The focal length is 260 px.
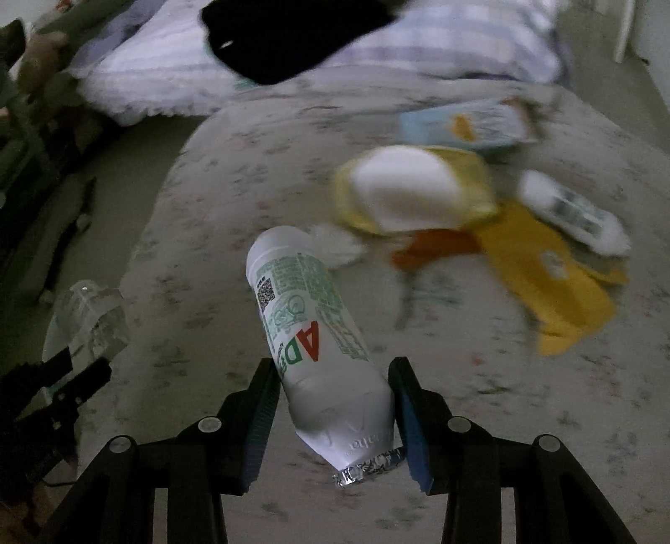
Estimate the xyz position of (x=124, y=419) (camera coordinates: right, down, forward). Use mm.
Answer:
(-238, 163, 211)

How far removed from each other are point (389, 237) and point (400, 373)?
0.148 metres

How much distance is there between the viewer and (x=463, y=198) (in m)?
0.156

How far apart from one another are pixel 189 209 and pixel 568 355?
0.426m

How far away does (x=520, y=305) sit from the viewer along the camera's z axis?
0.175 meters

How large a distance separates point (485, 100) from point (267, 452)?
36.8 centimetres

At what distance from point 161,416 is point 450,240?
303 millimetres

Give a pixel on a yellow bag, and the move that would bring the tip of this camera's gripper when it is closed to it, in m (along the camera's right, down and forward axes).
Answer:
(549, 276), offset (0.163, -0.035, 0.038)

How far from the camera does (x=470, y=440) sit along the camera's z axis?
0.060 m

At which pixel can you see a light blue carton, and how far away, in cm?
(465, 126), 20.5 cm

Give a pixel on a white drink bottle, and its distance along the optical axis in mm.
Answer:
[310, 335], 103 mm

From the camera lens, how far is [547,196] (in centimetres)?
17.0

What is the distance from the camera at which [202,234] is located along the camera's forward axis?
286 mm

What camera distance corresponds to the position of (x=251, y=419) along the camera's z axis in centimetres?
7.2

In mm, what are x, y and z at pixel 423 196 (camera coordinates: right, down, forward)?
(56, -50, 166)

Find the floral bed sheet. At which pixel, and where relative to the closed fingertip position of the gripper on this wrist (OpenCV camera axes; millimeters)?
(210, 293), offset (-123, -19, 118)

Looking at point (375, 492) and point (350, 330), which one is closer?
point (350, 330)

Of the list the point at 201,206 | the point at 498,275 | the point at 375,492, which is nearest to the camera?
the point at 375,492

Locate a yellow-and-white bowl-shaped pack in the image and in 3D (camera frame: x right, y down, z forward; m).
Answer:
(411, 193), at (0.048, -0.053, 0.168)

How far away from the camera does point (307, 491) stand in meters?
0.153

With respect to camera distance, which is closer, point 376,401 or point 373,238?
point 376,401

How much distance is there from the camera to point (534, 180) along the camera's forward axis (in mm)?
173
